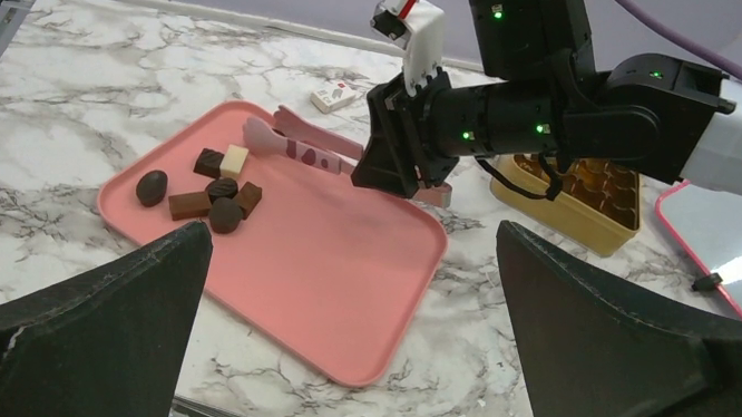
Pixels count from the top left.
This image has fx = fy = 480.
[request] Along the tool's pointing axis, how far past the tip is the pink tray at (323, 268)?
A: 15.0 centimetres
B: 23.1 centimetres
[reply] A
[request] Along the approach direction, how far is the pink tweezers at (303, 142) past the fingertips?
A: 28.4 centimetres
B: 19.6 centimetres
[reply] A
[request] Ignoring left-right and up-down, how far ahead of the fingers along the tool axis is the chocolate at (153, 184)?
A: 10.6 centimetres
B: 19.8 centimetres
[reply] B
[request] How big is the sideways gap from the hand to the chocolate at (153, 184), and which way?
A: left 19.8 centimetres
B: right 19.8 centimetres
[reply] A
